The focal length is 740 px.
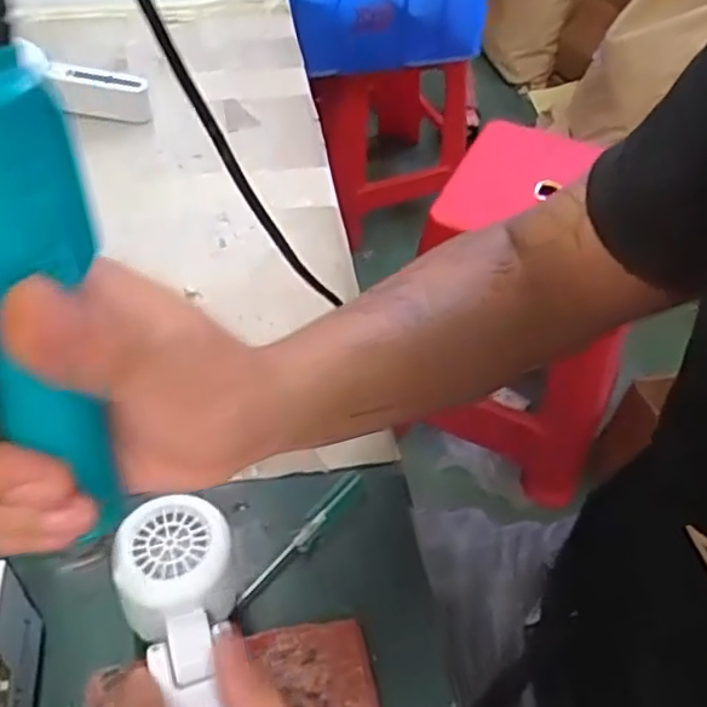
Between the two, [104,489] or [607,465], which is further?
[607,465]

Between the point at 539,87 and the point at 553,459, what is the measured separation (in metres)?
1.301

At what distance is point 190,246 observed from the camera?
1.931 ft

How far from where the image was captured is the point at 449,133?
1.588 m

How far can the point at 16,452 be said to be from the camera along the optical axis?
0.213 metres

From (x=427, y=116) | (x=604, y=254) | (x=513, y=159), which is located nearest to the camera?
(x=604, y=254)

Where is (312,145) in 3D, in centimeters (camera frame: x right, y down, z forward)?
(-3.8, -19.6, 67.9)

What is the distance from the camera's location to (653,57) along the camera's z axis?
61.86 inches

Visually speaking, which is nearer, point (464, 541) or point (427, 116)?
point (464, 541)

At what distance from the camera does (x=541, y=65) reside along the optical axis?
6.979 ft

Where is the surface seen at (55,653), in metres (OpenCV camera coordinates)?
(-0.151, 0.150, 0.387)

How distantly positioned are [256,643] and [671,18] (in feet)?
5.319

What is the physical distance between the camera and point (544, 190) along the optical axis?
1076 mm

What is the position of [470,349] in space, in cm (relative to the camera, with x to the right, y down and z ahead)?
(6.0, -0.3, 38.5)

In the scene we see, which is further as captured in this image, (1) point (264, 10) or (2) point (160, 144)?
(1) point (264, 10)

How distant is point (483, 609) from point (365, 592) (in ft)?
0.559

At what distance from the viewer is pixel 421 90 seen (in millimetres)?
1787

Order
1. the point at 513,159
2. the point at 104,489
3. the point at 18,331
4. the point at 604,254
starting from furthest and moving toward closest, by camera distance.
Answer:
the point at 513,159, the point at 604,254, the point at 104,489, the point at 18,331

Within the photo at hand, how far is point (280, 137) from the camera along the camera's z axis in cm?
69.1

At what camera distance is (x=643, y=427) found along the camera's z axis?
1093 mm

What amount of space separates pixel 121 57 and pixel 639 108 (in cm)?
122.1

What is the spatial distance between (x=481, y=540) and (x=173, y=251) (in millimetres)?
339

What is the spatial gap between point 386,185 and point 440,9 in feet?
1.385
